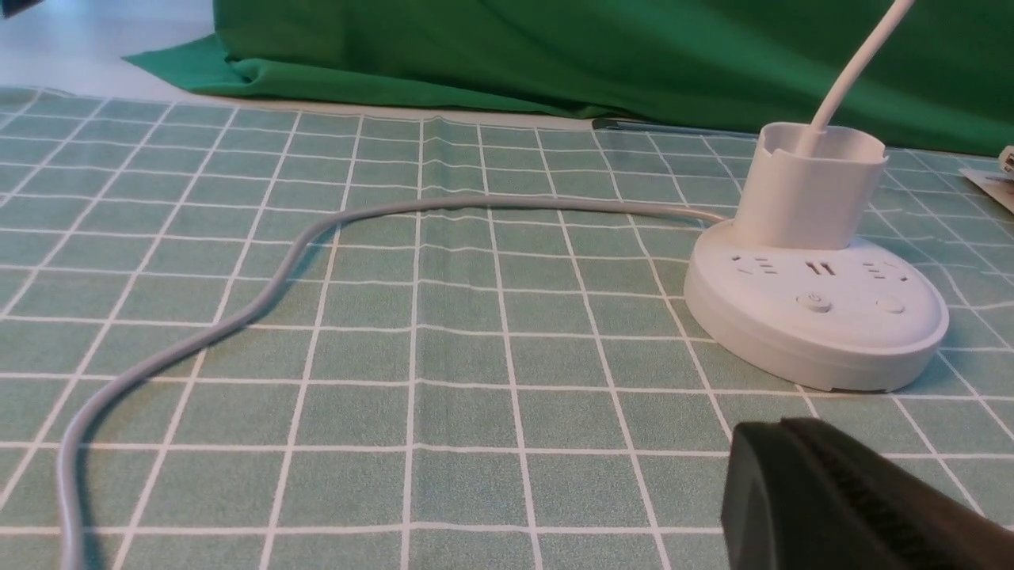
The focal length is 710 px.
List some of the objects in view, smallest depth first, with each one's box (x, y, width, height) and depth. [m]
1. gray cable: [55, 195, 671, 375], 0.251 m
2. white round power strip: [684, 220, 265, 171], 0.353 m
3. green cloth: [128, 0, 886, 156], 0.615 m

